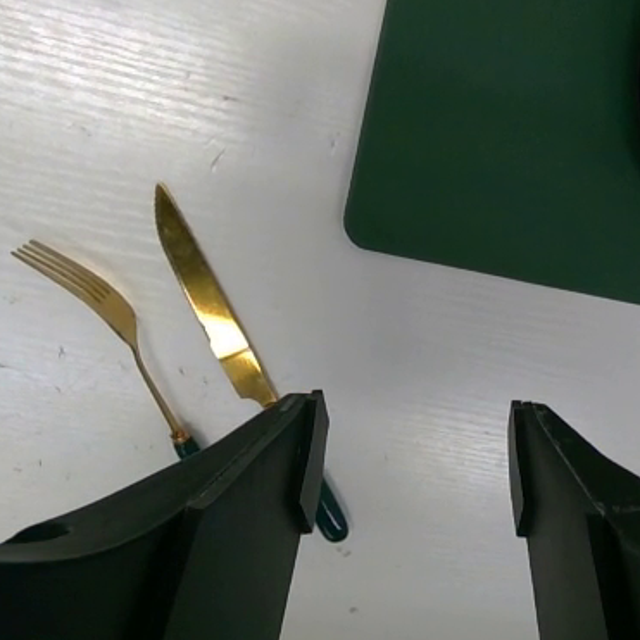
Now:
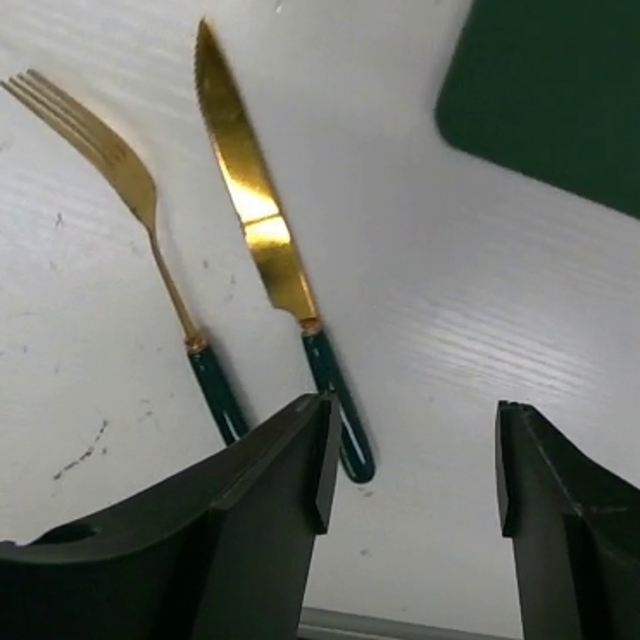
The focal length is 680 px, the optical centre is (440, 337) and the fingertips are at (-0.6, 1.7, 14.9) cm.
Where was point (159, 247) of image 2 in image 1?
[142, 362]
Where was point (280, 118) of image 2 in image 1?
[223, 246]
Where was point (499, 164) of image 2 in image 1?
[403, 256]
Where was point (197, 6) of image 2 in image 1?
[153, 175]
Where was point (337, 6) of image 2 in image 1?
[257, 159]
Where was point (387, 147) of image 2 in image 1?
[311, 256]
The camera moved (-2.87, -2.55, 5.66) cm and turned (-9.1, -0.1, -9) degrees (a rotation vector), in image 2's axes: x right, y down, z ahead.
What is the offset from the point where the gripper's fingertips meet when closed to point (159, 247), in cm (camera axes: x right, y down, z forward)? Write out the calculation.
Same point in image 1: (142, 362)
Lens distortion: small
With the camera's turn undone = (142, 362) rotated by (9.1, 0.1, 9) degrees = (148, 206)
Disparity in y = 206 − 247 = -41 px
Pixels from centre = 206 − 337 = -131 px
Depth = (focal length × move down − pixels from centre × move ahead) / disparity = (680 × (-2.55) − (-131) × 5.66) / (-41) = (-1734 − (-741.46)) / (-41) = -992.54 / (-41) = 24.2 cm
Right of the camera = (x − centre x) × depth / focal length = (159 − 440) × 24.2 / 680 = -10.0 cm
Down from the camera = (y − centre y) × depth / focal length = (247 − 337) × 24.2 / 680 = -3.2 cm
From the fingertips = (right, down, depth) − fingertips = (-10.0, -3.2, 24.2) − (-0.6, 1.7, 14.9) = (-9.4, -4.9, 9.3) cm
Between the fingers? no
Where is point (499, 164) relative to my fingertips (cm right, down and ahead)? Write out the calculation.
Same point in image 1: (403, 256)
Lens distortion: small
With the camera's turn undone = (403, 256) rotated by (9.1, 0.1, 9) degrees = (425, 139)
Disparity in x = 425 − 499 = -74 px
Pixels from centre = 425 − 440 = -15 px
Depth = (focal length × move right − pixels from centre × move ahead) / disparity = (680 × (-2.87) − (-15) × 5.66) / (-74) = (-1951.6 − (-84.9)) / (-74) = -1866.7 / (-74) = 25.2 cm
Right of the camera = (x − centre x) × depth / focal length = (499 − 440) × 25.2 / 680 = 2.2 cm
Down from the camera = (y − centre y) × depth / focal length = (164 − 337) × 25.2 / 680 = -6.4 cm
From the fingertips = (right, down, depth) − fingertips = (2.2, -6.4, 25.2) − (-0.6, 1.7, 14.9) = (2.8, -8.1, 10.3) cm
Between the fingers? no
